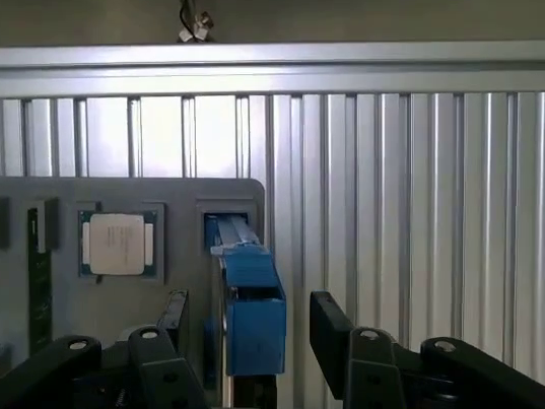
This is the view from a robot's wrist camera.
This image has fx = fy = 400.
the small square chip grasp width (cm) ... 5
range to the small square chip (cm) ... 27
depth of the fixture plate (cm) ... 29
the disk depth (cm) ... 13
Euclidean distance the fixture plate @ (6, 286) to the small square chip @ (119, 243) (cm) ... 9
